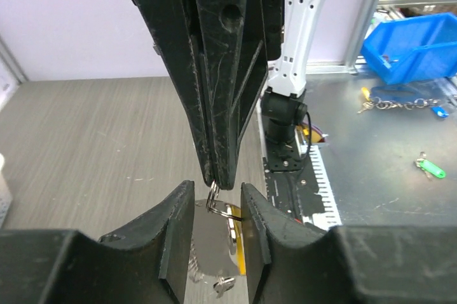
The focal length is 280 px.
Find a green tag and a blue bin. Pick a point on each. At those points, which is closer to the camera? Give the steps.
Green tag: at (429, 167), depth ≈ 56.6 cm
Blue bin: at (419, 48), depth ≈ 66.9 cm
Comparison: 56.6 < 66.9
Closer to the camera: green tag
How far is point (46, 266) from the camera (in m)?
0.032
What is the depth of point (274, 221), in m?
0.088
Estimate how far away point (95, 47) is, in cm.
78.9
